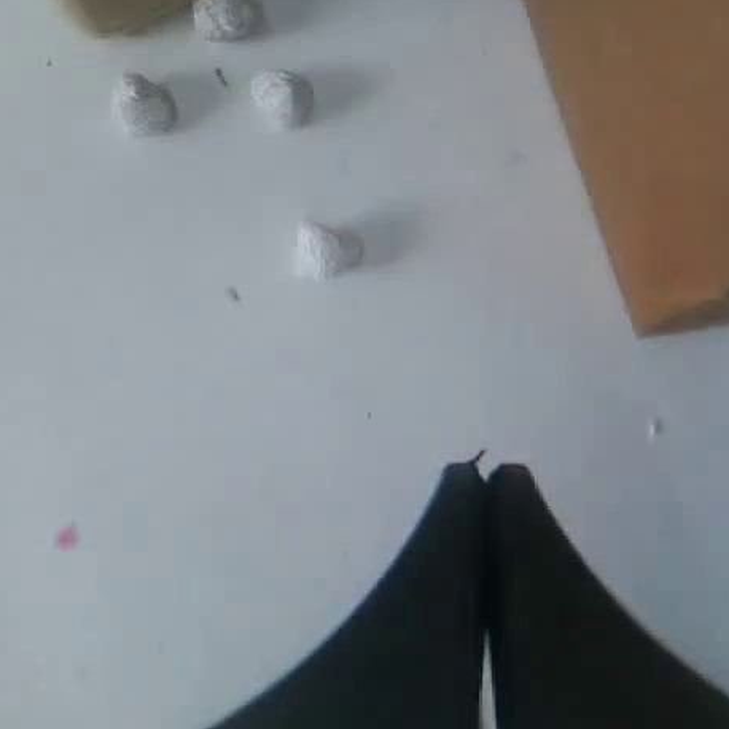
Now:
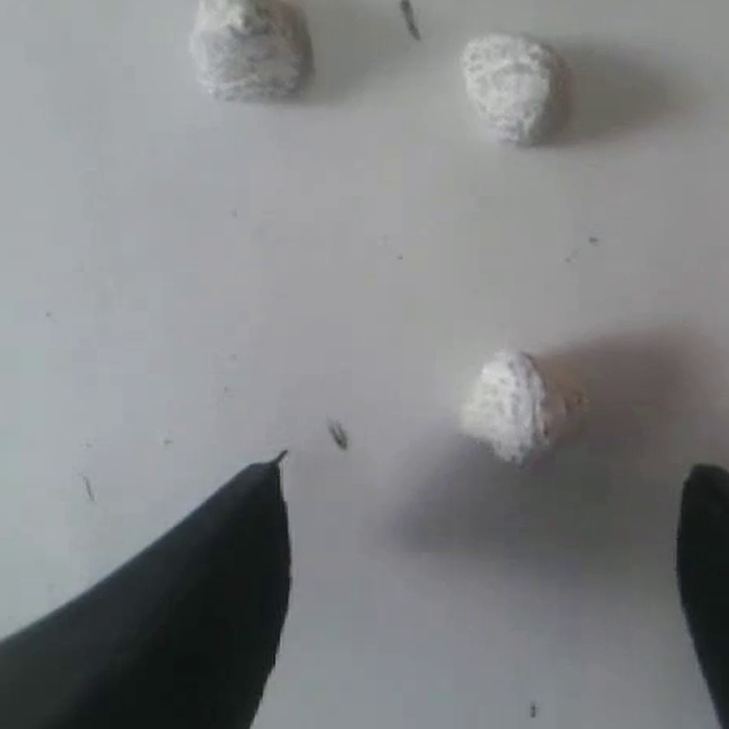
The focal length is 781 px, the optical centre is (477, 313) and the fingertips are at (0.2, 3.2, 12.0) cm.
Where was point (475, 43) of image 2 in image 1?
[254, 80]
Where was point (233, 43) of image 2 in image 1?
[133, 105]
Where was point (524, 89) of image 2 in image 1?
[280, 95]
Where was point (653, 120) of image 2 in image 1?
[358, 99]
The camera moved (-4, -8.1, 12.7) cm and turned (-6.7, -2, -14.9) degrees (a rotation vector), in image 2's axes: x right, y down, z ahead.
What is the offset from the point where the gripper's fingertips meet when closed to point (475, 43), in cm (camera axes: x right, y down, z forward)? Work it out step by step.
Same point in image 1: (254, 80)
Lens distortion: small
With the camera's turn undone = (254, 80) rotated by (6.7, 2, 14.9) degrees = (355, -69)
Parallax in x = 355 − 475 = -120 px
Pixels from centre = 355 − 477 = -122 px
Depth = (focal length × move right − pixels from centre × move ahead) ÷ parallax = (781 × (-4) − (-122) × 12.7) ÷ (-120) = (-3124 − (-1549.4)) ÷ (-120) = -1574.6 ÷ (-120) = 13.1 cm
Right of the camera = (x − centre x) × depth ÷ focal length = (475 − 477) × 13.1 ÷ 781 = 0.0 cm
Down from the camera = (y − centre y) × depth ÷ focal length = (43 − 313) × 13.1 ÷ 781 = -4.5 cm
From the fingertips = (right, down, depth) − fingertips = (0.0, -4.5, 13.1) − (0.2, 3.2, 12.0) = (-0.2, -7.7, 1.1) cm
Between the fingers? no
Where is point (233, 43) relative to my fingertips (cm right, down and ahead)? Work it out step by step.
Same point in image 1: (133, 105)
Lens distortion: small
With the camera's turn undone = (133, 105) rotated by (6.7, 2, 14.9) degrees = (229, -74)
Parallax in y = -74 − 43 = -117 px
Pixels from centre = -74 − 313 = -387 px
Depth = (focal length × move down − pixels from centre × move ahead) ÷ parallax = (781 × (-8.1) − (-387) × 12.7) ÷ (-117) = (-6326.1 − (-4914.9)) ÷ (-117) = -1411.2 ÷ (-117) = 12.1 cm
Right of the camera = (x − centre x) × depth ÷ focal length = (233 − 477) × 12.1 ÷ 781 = -3.8 cm
Down from the camera = (y − centre y) × depth ÷ focal length = (43 − 313) × 12.1 ÷ 781 = -4.2 cm
From the fingertips = (right, down, depth) − fingertips = (-3.8, -4.2, 12.1) − (0.2, 3.2, 12.0) = (-4.0, -7.4, 0.1) cm
Between the fingers? no
